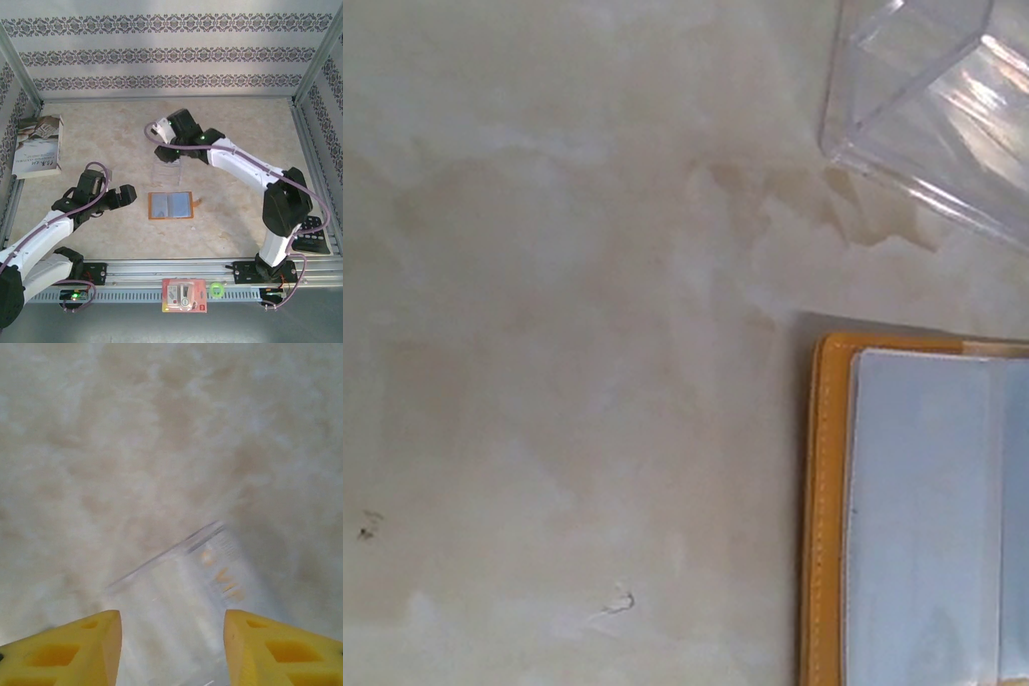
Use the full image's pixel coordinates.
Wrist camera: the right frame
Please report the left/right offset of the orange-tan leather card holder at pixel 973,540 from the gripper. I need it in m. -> Right 0.084m.
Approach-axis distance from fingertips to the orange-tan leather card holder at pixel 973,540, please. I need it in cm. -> 10.7cm.
